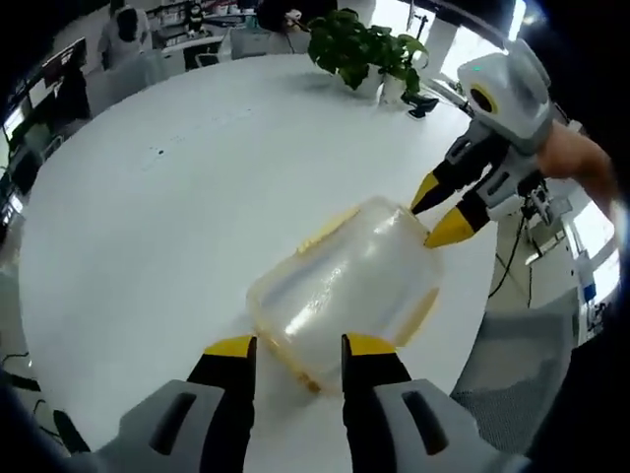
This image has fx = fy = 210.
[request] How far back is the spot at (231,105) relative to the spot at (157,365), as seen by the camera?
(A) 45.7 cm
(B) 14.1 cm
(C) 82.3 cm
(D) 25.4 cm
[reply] D
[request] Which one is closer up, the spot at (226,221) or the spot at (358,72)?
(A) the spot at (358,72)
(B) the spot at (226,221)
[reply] B
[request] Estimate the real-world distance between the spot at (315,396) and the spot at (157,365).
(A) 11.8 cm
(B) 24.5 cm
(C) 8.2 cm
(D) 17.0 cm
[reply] D
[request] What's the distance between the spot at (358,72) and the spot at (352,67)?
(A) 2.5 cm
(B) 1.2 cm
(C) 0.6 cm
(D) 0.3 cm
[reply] A
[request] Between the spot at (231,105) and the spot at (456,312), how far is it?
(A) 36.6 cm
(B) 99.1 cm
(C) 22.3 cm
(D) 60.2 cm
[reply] D
